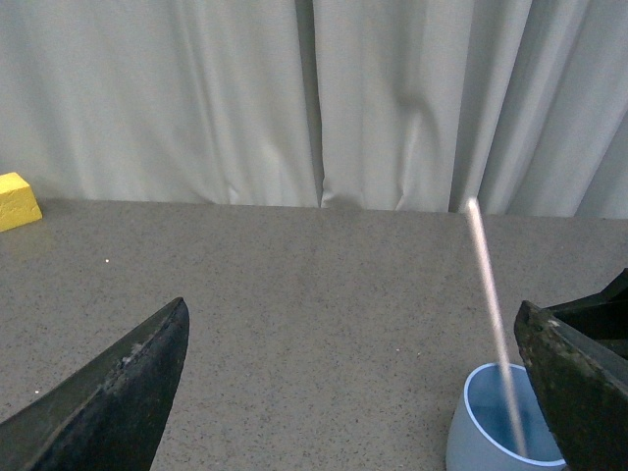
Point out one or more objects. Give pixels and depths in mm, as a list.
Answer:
- yellow block [16,200]: 582 mm
- white curtain [246,97]: 574 mm

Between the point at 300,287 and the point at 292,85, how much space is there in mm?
290

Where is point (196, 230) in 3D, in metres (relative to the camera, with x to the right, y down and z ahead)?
(-0.185, -0.018, 0.621)

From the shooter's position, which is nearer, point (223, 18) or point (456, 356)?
point (456, 356)

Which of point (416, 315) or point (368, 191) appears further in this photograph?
point (368, 191)

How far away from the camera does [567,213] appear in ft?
2.359

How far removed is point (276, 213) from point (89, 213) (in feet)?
1.009

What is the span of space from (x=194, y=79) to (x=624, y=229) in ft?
2.550

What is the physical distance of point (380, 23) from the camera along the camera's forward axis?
52.9cm

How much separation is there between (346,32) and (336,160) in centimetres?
18.3

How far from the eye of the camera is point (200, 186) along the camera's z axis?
66.5cm

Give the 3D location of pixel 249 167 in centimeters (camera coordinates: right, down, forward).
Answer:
(-10.4, -12.1, 64.0)

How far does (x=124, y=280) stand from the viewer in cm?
50.9

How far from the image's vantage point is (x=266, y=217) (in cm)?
66.6

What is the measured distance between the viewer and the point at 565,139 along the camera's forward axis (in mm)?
644

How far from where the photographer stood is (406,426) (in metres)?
0.373

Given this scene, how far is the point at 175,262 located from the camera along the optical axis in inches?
21.57
